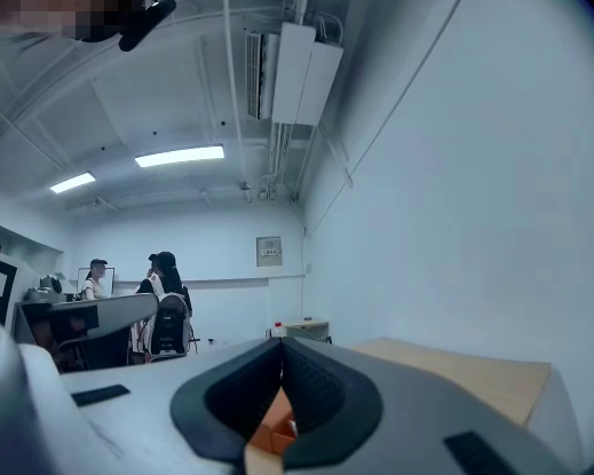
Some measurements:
Input: Find which of point (394, 160) and point (175, 247) lies farther from the camera.
1) point (394, 160) 2) point (175, 247)
Output: 2) point (175, 247)
Input: Can you tell me which is farther away, point (287, 323) or point (262, 318)?
1) point (262, 318) 2) point (287, 323)
Output: 1) point (262, 318)
Input: Camera-to-point (355, 156) range?
1) 1.50 meters 2) 3.26 meters 3) 7.09 meters
Output: 1) 1.50 meters
Input: What's the depth of point (310, 251) in this frame?
1) 2.96 meters 2) 4.61 meters 3) 7.18 meters
Output: 1) 2.96 meters
